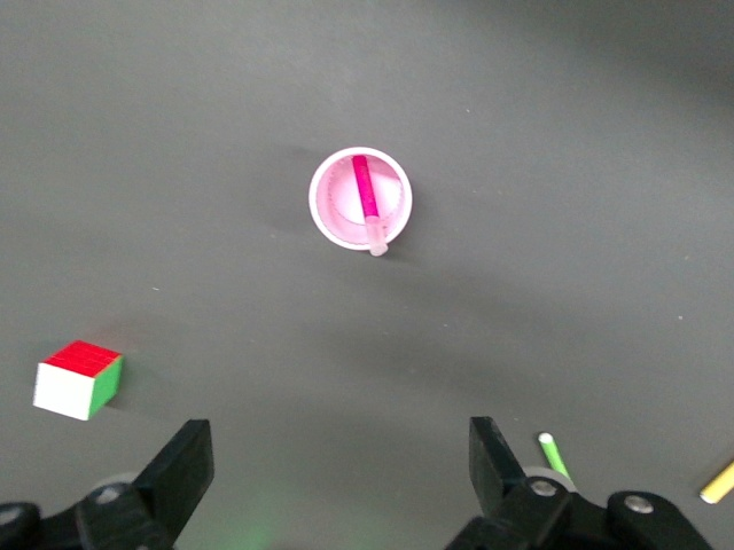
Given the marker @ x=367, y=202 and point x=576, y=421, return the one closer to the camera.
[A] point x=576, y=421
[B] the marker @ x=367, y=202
B
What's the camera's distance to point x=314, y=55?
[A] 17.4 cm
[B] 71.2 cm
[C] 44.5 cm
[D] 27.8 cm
C
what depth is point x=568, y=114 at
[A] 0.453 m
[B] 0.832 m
A
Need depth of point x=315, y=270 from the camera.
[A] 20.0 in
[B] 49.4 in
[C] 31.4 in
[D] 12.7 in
A
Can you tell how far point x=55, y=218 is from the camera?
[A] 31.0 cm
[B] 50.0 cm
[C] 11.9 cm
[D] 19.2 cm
B
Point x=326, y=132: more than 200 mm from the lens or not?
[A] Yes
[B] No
A
